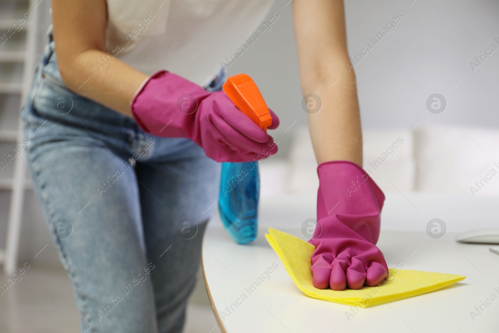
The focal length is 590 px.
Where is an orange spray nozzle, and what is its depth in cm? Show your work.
Position in the image: (248, 99)
Endpoints: (230, 77), (269, 125)
Size in the image = sqrt((269 - 230)**2 + (125 - 77)**2) = 62 px
Real size ~ 8.3 cm
Depth = focal length * real size / size in the image = 590 * 8.3 / 62 = 79.0 cm
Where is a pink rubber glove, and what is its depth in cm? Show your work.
Position in the image: (200, 119)
Endpoints: (137, 92), (276, 151)
Size in the image = sqrt((276 - 137)**2 + (151 - 92)**2) = 151 px
Real size ~ 21.7 cm
Depth = focal length * real size / size in the image = 590 * 21.7 / 151 = 84.8 cm
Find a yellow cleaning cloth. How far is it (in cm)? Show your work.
Position in the image: (360, 296)
Endpoints: (271, 245), (462, 278)
Size in the image = sqrt((462 - 271)**2 + (278 - 245)**2) = 194 px
Real size ~ 22.8 cm
Depth = focal length * real size / size in the image = 590 * 22.8 / 194 = 69.3 cm
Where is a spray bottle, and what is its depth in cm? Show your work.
Position in the image: (242, 173)
Endpoints: (238, 242), (247, 75)
Size in the image = sqrt((247 - 238)**2 + (242 - 75)**2) = 167 px
Real size ~ 26.0 cm
Depth = focal length * real size / size in the image = 590 * 26.0 / 167 = 91.9 cm
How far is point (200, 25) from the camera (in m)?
1.006
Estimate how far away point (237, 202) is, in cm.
93.5
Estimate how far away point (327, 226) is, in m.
0.767
